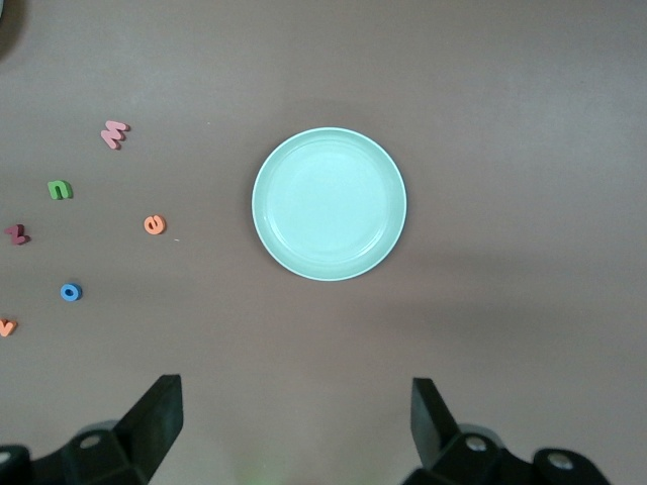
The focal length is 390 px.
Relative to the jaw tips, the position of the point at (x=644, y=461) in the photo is lower.
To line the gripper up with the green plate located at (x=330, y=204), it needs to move 2 centimeters right.
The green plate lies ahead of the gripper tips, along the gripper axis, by 37 centimeters.
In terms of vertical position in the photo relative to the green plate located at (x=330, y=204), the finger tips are further down.
